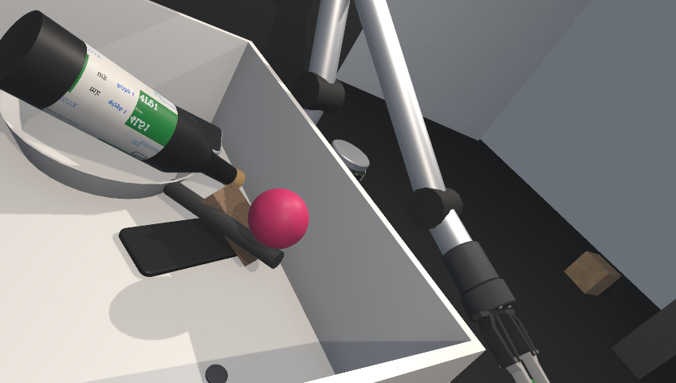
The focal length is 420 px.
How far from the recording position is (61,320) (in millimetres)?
363

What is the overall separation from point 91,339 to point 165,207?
0.21 meters

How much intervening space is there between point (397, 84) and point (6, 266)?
0.49 metres

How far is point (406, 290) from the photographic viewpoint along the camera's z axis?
0.41 m

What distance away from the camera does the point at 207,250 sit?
1.669 ft

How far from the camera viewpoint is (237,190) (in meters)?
0.55

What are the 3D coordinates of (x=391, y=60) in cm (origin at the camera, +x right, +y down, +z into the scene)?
(7.6, -18.4, 59.3)

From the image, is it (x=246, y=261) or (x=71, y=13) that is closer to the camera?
(x=246, y=261)

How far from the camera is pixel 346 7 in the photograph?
0.64 metres

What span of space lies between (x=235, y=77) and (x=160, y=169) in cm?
28.8

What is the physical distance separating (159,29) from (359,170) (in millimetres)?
388

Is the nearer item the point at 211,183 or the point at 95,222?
the point at 95,222

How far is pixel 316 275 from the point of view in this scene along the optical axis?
1.695 feet

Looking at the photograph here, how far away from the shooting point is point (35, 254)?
0.40 meters

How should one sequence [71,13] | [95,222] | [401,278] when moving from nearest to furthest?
[401,278], [95,222], [71,13]

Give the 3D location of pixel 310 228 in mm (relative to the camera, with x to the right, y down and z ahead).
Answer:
(-35, 47, 534)

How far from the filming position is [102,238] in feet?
1.48
